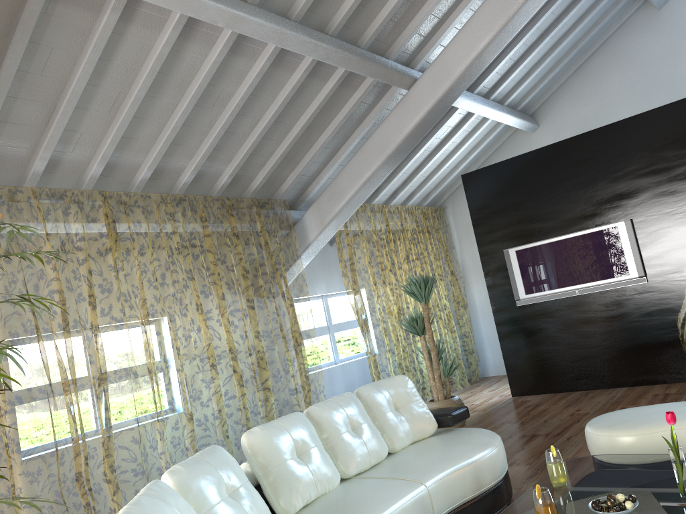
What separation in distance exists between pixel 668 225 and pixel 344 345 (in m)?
4.16

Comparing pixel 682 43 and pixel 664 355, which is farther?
pixel 682 43

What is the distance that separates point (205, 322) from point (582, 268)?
9.77 m

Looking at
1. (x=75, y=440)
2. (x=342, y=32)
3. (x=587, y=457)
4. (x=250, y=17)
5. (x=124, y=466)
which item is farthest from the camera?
(x=75, y=440)

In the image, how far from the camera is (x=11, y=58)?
11.1 ft

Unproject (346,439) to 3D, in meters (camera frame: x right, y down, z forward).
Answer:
(0.02, 0.99, 3.21)

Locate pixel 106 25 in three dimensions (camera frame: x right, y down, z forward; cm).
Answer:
(-141, -138, 355)

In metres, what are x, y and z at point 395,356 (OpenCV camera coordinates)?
(1.16, 2.19, 13.10)

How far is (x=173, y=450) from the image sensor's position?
28.9 ft

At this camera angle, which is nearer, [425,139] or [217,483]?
[217,483]

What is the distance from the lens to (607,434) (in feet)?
10.6

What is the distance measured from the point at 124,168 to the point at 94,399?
5.35m

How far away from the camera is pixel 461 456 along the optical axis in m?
3.22

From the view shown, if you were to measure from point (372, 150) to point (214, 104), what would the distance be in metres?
1.70

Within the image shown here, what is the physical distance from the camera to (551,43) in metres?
6.87

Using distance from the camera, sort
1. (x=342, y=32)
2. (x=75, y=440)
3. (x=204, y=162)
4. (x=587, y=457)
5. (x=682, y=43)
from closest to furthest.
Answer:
(x=587, y=457), (x=342, y=32), (x=204, y=162), (x=682, y=43), (x=75, y=440)

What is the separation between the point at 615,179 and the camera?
19.4 feet

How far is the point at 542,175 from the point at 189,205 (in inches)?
244

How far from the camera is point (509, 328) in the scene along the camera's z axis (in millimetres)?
6670

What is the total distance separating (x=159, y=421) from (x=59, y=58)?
21.2 feet

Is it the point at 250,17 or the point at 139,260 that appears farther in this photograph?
the point at 139,260

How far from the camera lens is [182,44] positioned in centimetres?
404

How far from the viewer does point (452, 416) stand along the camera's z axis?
12.5 ft
